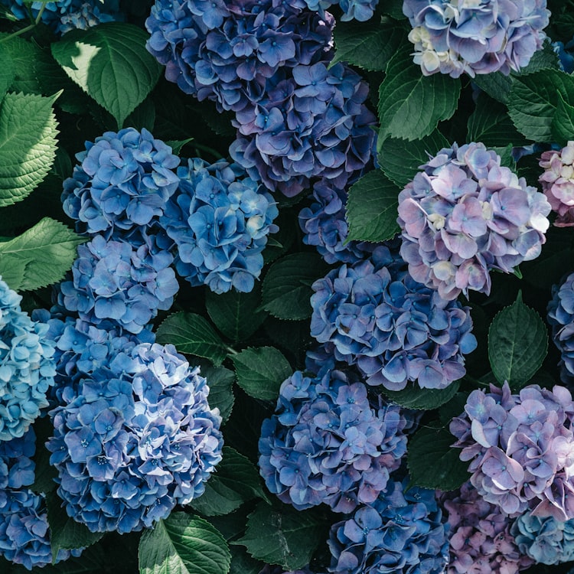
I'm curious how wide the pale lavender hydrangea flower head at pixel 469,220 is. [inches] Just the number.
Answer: 5.3
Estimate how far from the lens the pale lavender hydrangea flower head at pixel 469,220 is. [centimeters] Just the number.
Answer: 121.2
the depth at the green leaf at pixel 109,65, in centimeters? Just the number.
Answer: 136.7
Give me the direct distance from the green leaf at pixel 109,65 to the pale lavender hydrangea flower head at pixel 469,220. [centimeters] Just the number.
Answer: 43.8
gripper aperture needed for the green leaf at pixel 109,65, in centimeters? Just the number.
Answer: 8.9
